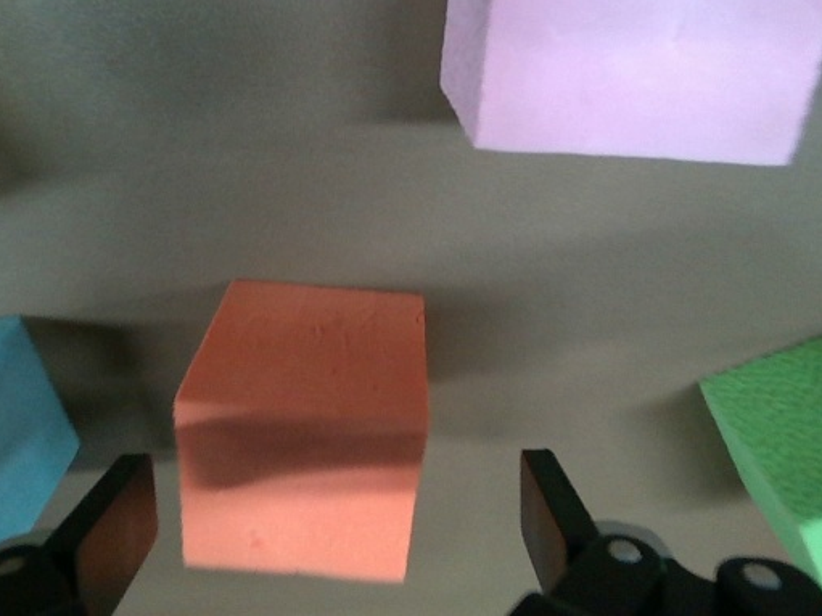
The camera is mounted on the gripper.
Q1. Where do I need to move, side to side and up and down, to be pointing at the green cube @ (811, 473) in m? Answer in a sentence.
A1. Slide 0.131 m right and 0.008 m down.

Q2. Where do I need to move, side to side and up and down, to be pointing at the orange block @ (304, 425) in m? Answer in a sentence.
A2. Slide 0.007 m left and 0.016 m up.

